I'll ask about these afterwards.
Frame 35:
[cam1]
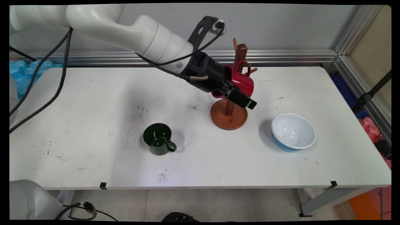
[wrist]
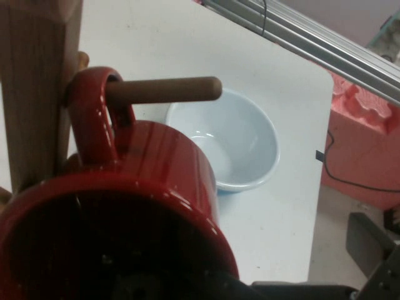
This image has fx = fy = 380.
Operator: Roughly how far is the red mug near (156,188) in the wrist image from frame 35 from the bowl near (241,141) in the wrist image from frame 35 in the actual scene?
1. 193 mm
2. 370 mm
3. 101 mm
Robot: 2.
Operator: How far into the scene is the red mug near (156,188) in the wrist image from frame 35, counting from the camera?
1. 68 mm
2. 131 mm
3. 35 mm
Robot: 2.
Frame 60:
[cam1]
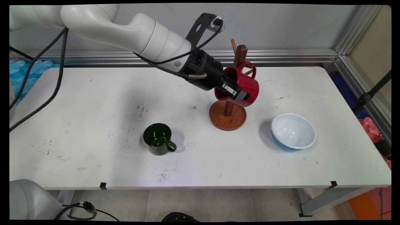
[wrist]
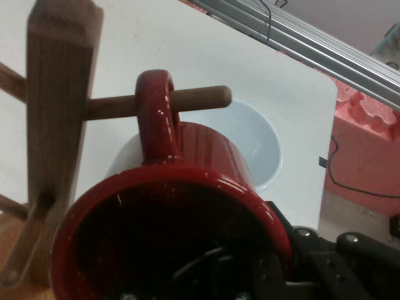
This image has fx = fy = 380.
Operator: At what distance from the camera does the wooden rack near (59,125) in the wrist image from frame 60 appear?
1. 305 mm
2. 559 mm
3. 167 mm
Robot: 3.
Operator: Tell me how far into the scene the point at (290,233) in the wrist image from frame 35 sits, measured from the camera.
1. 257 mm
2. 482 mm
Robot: 2.
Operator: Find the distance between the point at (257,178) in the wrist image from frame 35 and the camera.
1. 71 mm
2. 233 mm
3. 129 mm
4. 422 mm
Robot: 4.
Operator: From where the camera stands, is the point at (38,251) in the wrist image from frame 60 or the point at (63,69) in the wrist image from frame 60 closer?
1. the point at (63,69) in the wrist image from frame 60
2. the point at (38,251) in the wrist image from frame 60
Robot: 1.
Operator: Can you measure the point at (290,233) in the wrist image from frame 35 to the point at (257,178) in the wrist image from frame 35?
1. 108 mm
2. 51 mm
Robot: 1.
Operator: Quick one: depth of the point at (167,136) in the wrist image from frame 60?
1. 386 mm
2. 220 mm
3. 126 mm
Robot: 3.
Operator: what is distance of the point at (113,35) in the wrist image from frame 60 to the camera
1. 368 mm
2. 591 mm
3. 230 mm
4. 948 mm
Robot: 2.
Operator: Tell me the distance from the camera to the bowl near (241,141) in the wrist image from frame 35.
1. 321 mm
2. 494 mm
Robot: 2.
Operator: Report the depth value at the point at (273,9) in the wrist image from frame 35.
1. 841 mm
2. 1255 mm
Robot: 1.
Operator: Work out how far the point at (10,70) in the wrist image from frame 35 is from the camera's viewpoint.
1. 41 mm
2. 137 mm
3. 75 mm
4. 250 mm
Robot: 2.
